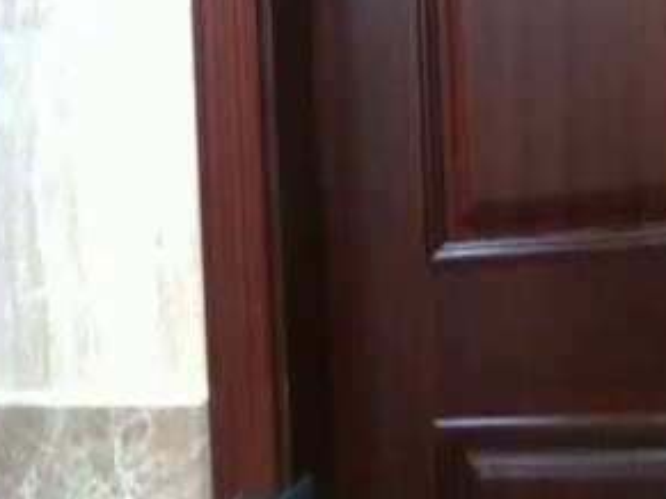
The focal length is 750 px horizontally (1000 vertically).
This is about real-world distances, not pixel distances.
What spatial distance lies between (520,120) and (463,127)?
0.187 feet

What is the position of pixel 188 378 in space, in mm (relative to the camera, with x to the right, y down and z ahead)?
(-133, 92, 732)

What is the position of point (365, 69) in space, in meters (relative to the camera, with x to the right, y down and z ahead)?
(0.034, -0.137, 0.766)

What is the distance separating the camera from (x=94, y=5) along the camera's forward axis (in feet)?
2.612

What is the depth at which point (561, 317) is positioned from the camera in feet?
2.273

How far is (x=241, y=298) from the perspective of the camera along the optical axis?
701 millimetres

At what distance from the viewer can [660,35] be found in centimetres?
66.0

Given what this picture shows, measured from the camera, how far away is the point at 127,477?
0.740 m

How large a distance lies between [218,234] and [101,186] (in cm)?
14.5

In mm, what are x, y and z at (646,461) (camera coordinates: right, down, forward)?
(294, 150, 663)

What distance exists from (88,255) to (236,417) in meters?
0.209

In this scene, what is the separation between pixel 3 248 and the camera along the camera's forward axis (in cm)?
82.3

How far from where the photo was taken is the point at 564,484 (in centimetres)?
69.0

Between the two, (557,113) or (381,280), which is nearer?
(557,113)

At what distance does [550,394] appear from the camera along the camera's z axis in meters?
0.696

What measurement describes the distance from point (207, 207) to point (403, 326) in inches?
8.20

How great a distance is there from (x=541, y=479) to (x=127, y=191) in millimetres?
458

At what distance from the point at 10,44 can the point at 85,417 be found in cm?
30.5

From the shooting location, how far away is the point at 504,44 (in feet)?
2.341
